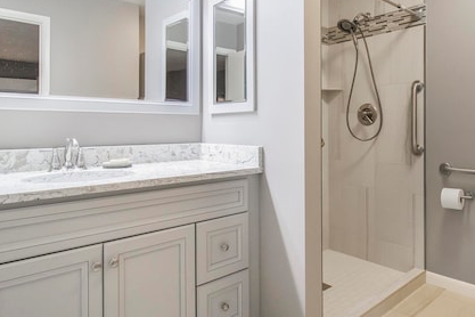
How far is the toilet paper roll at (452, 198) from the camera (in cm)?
209.2
